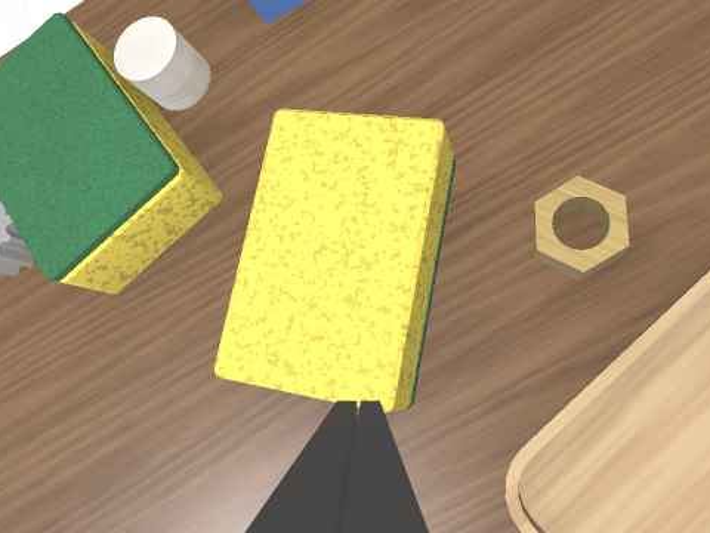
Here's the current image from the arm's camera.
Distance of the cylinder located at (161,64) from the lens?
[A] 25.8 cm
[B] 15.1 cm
[A]
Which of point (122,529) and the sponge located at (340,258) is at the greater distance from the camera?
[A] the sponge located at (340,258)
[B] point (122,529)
[B]
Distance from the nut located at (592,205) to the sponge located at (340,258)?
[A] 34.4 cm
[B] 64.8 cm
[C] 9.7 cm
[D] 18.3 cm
[C]
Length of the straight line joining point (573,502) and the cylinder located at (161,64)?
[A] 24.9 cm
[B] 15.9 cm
[A]
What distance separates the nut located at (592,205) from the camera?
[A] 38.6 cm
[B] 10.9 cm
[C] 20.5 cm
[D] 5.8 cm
[C]
